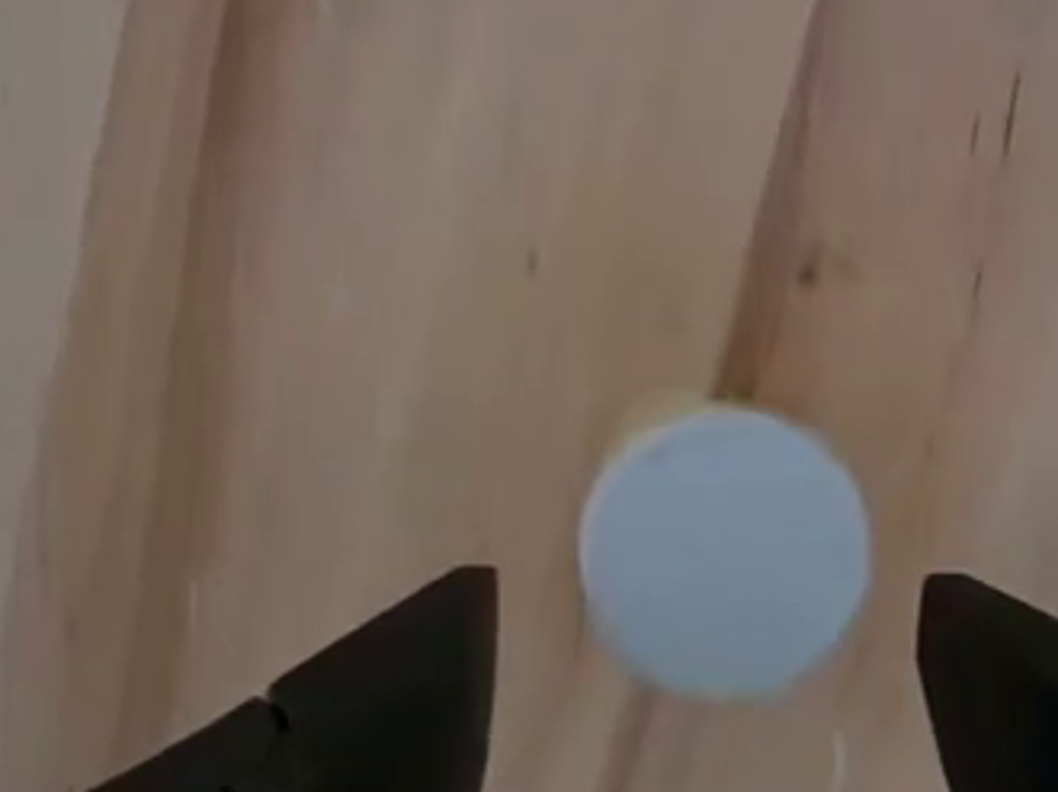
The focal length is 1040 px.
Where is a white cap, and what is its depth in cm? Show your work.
Pixel: (722, 508)
Edges: (724, 408), (724, 697)
Apparent size = 697 - 408 = 289 px
True size ≈ 3.1 cm
Distance = focal length · true size / apparent size = 1040 · 3.1 / 289 = 11.2 cm
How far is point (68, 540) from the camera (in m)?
0.160
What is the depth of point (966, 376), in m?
0.176
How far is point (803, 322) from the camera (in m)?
0.171
